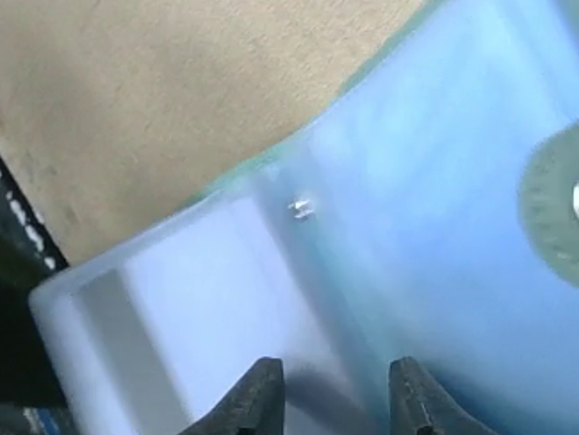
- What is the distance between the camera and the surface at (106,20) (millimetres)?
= 227
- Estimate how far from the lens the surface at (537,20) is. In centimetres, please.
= 12.1
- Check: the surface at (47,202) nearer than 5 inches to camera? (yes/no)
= No
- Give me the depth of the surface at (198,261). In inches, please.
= 6.4
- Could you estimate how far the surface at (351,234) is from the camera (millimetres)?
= 154
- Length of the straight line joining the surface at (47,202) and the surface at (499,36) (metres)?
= 0.198
